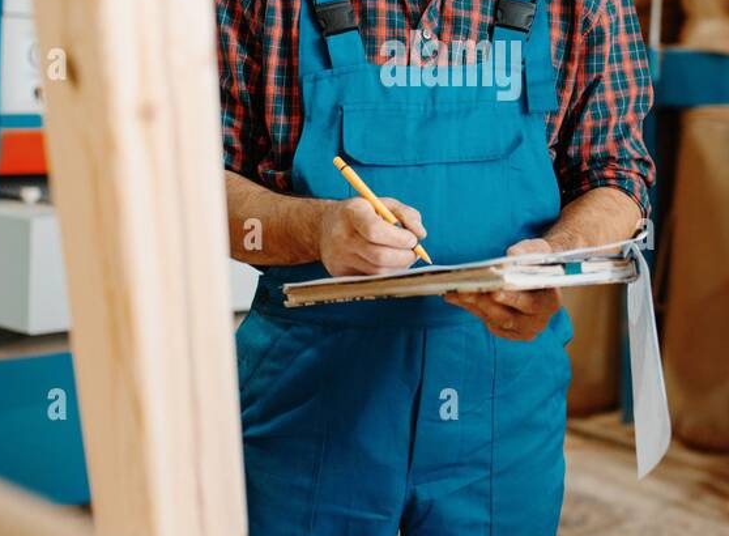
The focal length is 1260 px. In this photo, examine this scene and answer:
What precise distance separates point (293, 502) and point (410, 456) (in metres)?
0.18

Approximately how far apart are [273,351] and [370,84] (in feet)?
1.32

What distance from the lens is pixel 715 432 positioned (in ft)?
14.2

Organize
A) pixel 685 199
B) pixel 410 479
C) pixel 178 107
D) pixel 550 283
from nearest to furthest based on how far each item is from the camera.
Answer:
pixel 178 107 → pixel 550 283 → pixel 410 479 → pixel 685 199

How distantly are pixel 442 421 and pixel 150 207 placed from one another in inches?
42.8

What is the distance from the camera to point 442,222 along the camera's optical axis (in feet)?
5.98

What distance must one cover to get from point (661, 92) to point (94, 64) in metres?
4.02

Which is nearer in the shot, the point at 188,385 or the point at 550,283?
the point at 188,385

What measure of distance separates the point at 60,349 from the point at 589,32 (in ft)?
5.93

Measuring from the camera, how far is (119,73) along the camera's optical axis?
0.72 m

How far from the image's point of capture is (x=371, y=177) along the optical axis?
183cm

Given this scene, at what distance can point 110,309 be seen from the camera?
77cm

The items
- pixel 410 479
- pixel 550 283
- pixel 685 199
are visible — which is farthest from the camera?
pixel 685 199

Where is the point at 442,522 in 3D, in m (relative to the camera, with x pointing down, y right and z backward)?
(0.35, 0.11, -1.81)

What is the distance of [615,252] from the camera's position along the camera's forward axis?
1661 millimetres

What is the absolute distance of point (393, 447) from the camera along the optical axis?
5.82 feet

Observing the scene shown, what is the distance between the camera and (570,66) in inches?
74.3

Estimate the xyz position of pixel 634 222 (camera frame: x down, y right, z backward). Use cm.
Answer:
(-7, 40, -183)

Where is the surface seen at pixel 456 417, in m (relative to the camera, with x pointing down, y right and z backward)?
(0.21, 0.13, -1.79)

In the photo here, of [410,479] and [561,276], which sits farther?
[410,479]

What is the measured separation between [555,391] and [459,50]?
53 centimetres

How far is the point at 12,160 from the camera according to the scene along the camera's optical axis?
3132mm
